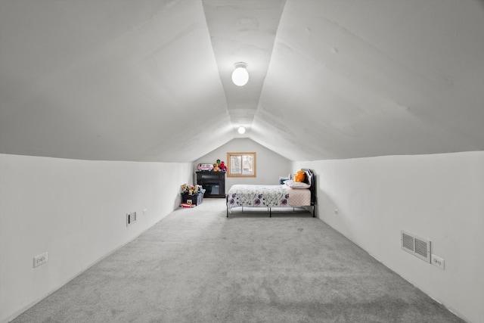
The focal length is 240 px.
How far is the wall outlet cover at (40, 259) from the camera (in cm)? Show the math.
Edge pixels: (47, 252), (33, 267)
True size ≈ 18.2 cm
Size in pixels = sqrt((47 - 33)^2 + (267 - 252)^2) = 21 px
Depth = focal length * true size / size in pixels = 240 * 18.2 / 21 = 208.0 cm
